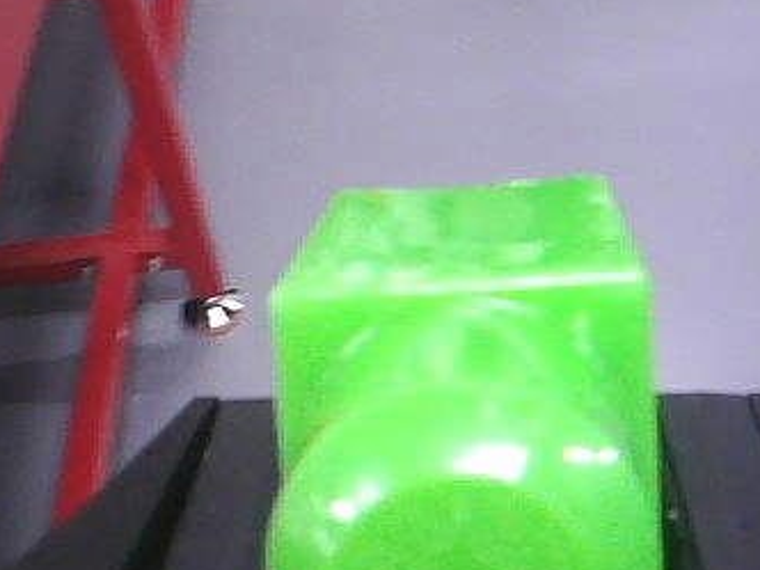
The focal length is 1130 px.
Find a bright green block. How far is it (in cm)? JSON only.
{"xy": [461, 337], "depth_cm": 9.5}
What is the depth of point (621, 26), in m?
1.944
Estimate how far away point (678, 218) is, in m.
1.609
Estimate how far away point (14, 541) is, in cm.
129.2
